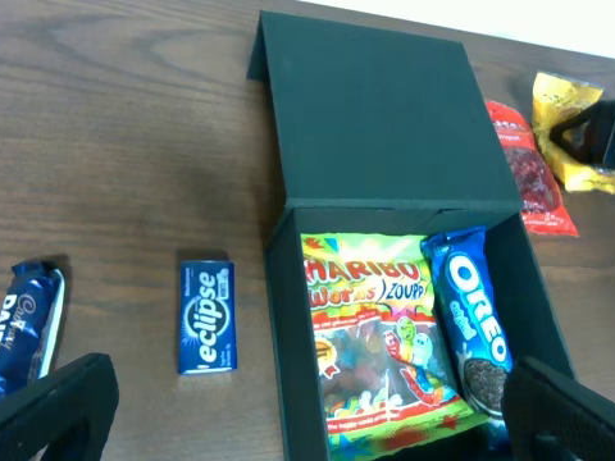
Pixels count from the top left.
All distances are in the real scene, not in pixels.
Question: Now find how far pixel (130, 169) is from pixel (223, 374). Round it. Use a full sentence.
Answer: The distance from pixel (223, 374) to pixel (130, 169) is 0.18 m.

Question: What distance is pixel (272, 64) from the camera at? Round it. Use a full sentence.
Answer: The z-distance from the camera to pixel (272, 64) is 0.32 m.

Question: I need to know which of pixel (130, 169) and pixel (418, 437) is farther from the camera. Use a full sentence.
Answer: Between pixel (418, 437) and pixel (130, 169), the one that lies farther from the camera is pixel (130, 169).

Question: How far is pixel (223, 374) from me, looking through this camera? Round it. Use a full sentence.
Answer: Measured from the camera, pixel (223, 374) is 0.30 m away.

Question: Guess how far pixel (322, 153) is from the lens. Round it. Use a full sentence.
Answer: The camera is separated from pixel (322, 153) by 0.30 m.

